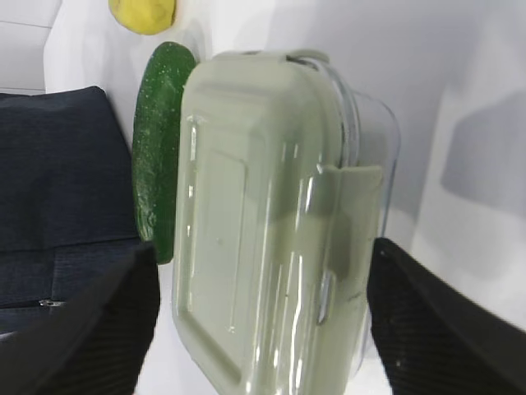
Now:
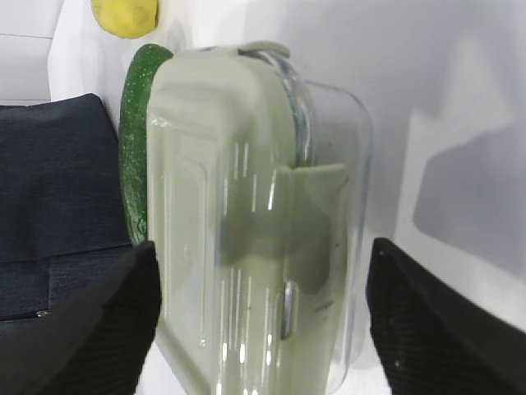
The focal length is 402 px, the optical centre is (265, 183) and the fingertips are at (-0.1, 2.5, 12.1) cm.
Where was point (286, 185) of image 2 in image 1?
[332, 183]
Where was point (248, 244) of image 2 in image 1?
[290, 235]
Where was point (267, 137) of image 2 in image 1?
[316, 138]
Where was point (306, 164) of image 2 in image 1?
[350, 161]
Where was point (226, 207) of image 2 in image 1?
[269, 202]
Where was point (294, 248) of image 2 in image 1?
[335, 240]
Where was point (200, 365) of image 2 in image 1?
[229, 351]
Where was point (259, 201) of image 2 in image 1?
[305, 196]
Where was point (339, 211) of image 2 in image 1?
[373, 209]
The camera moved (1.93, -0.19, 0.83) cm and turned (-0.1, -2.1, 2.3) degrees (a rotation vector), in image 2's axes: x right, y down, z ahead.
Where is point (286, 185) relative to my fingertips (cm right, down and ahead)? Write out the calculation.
Match in image 1: (332, 183)
Lens distortion: small
Without the rotation = (332, 183) rotated by (0.1, 2.1, -2.3) degrees = (347, 179)
Parallax in x = 347 - 286 = 61 px
Pixels from centre = 347 - 265 = 82 px
Depth = (focal length * move right - pixels from centre * move ahead) / parallax = (402 * 1.93 - 82 * 0.83) / 61 = (775.86 - 68.06) / 61 = 707.8 / 61 = 11.6 cm
Right of the camera = (x - centre x) * depth / focal length = (286 - 265) * 11.6 / 402 = 0.6 cm
Down from the camera = (y - centre y) * depth / focal length = (185 - 183) * 11.6 / 402 = 0.1 cm
Offset = (right, down, depth) - fingertips = (0.6, 0.1, 11.6) - (-0.1, 2.5, 12.1) = (0.7, -2.4, -0.5) cm
Between the fingers? no
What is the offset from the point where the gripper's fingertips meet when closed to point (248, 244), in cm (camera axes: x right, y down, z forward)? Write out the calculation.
Match in image 1: (290, 235)
Lens distortion: small
Without the rotation = (290, 235) rotated by (0.1, 2.1, -2.3) degrees = (307, 233)
Parallax in x = 307 - 248 = 59 px
Pixels from centre = 307 - 265 = 42 px
Depth = (focal length * move right - pixels from centre * move ahead) / parallax = (402 * 1.93 - 42 * 0.83) / 59 = (775.86 - 34.86) / 59 = 741 / 59 = 12.6 cm
Right of the camera = (x - centre x) * depth / focal length = (248 - 265) * 12.6 / 402 = -0.5 cm
Down from the camera = (y - centre y) * depth / focal length = (244 - 183) * 12.6 / 402 = 1.9 cm
Offset = (right, down, depth) - fingertips = (-0.5, 1.9, 12.6) - (-0.1, 2.5, 12.1) = (-0.4, -0.6, 0.5) cm
Between the fingers? maybe
